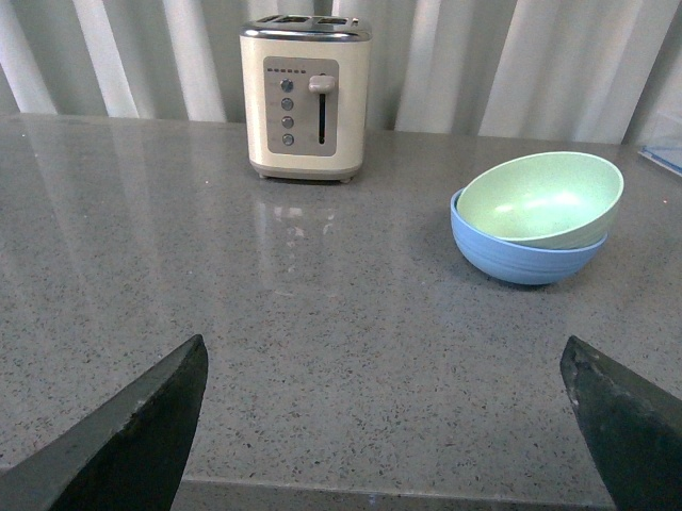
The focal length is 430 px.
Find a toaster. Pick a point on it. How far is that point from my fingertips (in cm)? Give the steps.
Where the fingertips would meet: at (378, 351), depth ≈ 10.2 cm
Toaster: at (308, 95), depth ≈ 48.7 cm
Forward = object depth - fingertip depth = 48.7 - 10.2 = 38.5 cm
Right of the fingertips ≈ -4.6 cm
Down from the fingertips ≈ -21.2 cm
Straight-line distance = sqrt(forward^2 + right^2 + down^2) = sqrt(38.5^2 + (-4.6)^2 + (-21.2)^2) = 44.2 cm
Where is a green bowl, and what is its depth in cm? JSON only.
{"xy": [541, 198], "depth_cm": 42.5}
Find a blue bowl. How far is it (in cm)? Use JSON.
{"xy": [521, 257], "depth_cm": 33.8}
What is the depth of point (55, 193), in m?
0.517
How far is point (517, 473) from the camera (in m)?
0.233
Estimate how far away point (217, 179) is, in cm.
56.9
